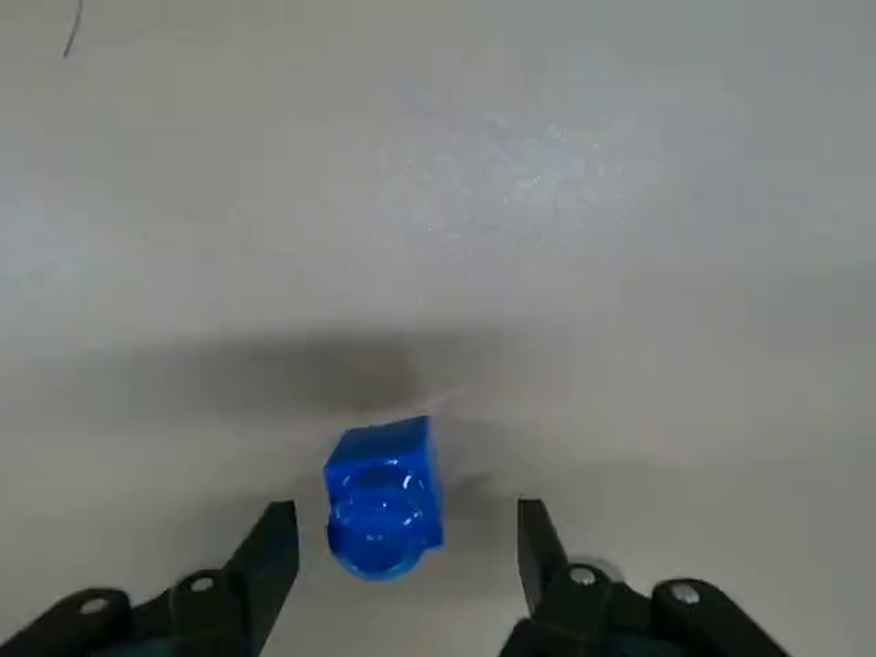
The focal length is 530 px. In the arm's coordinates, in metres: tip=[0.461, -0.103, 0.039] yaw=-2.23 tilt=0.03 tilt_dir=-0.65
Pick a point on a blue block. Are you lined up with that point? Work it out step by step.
Blue block: at (381, 468)
Spot straight below the gripper: (410, 516)
Gap right in the picture ≈ -0.008 m
Gap up in the picture ≈ 0.017 m
Picture right, in the arm's axes = (cos(yaw), sin(yaw)) = (cos(-2.23), sin(-2.23)) = (-0.612, -0.790)
Picture up, in the arm's axes = (-sin(yaw), cos(yaw)) = (0.790, -0.612)
Move = gap right × picture right + gap up × picture up = -0.008 × (-0.612, -0.790) + 0.017 × (0.790, -0.612) = (0.018, -0.004) m
Target = tip + move = (0.461, -0.103) + (0.018, -0.004) = (0.479, -0.107) m
Distance to move = √(0.018² + (-0.004)²) = 0.018 m
Lined up (within 0.02 m)? 0.018 < 0.02, so yes
